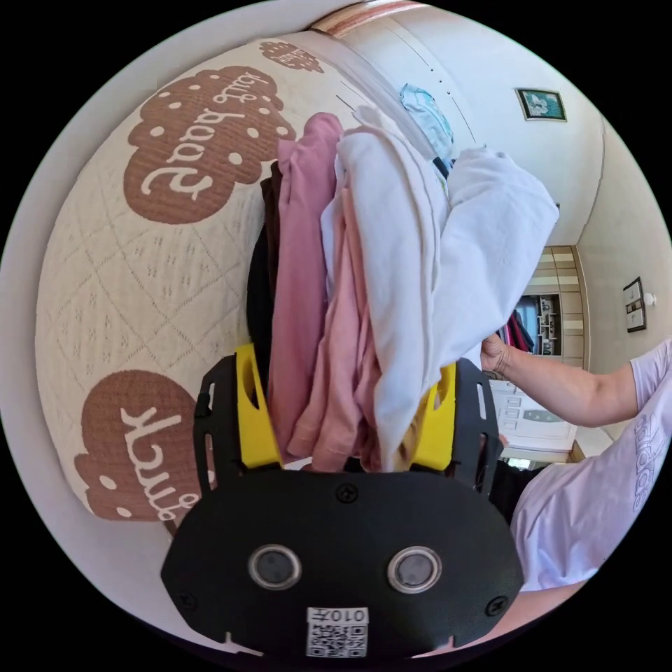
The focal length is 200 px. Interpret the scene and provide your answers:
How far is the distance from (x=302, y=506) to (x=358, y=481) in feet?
0.058

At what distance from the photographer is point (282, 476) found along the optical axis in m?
0.050

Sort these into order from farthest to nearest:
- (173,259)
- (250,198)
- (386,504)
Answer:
(250,198) → (173,259) → (386,504)

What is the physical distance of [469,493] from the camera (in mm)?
41

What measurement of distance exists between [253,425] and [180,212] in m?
0.159

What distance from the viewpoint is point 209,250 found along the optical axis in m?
0.121

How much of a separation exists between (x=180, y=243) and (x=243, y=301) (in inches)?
2.69

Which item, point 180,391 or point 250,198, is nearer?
point 180,391

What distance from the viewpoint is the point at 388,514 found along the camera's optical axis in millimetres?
40

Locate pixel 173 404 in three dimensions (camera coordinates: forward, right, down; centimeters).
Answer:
(10.5, -11.4, 4.4)

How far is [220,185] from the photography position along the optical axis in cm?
11.8

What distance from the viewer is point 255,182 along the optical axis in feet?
0.467

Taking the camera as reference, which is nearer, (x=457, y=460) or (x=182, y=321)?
(x=457, y=460)

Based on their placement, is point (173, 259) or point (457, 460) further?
point (173, 259)

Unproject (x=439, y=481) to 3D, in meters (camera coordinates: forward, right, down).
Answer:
(0.046, 0.031, 0.043)

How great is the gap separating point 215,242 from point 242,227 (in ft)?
0.096

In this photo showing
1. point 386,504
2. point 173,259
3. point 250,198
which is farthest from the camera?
point 250,198

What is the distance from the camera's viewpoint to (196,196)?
4.16 inches

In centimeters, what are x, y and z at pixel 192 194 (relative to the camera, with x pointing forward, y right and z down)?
(10.3, -11.5, -11.7)

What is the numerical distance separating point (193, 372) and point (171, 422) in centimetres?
4.2

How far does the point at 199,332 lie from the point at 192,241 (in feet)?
0.226

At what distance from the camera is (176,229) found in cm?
10.0

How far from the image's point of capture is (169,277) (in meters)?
0.101
